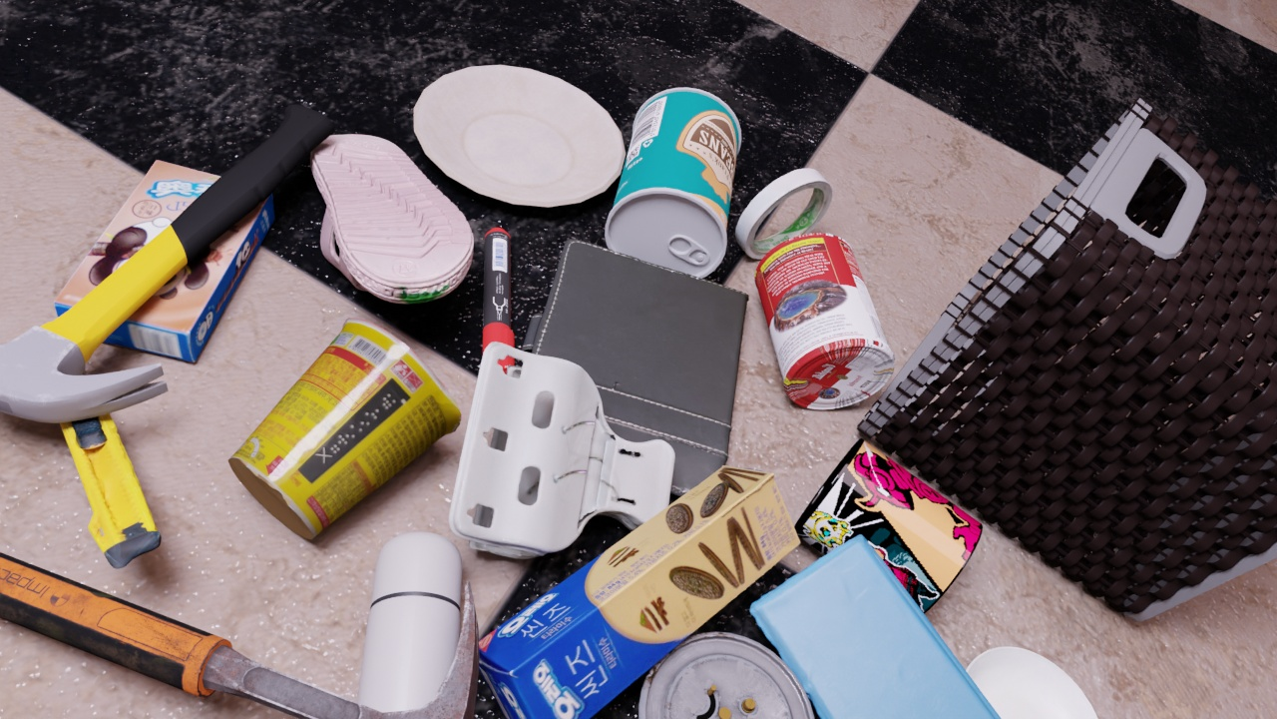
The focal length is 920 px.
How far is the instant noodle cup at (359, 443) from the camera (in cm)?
56.8
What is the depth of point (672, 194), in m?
0.74
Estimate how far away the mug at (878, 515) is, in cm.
64.9
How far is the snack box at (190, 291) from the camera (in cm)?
64.6
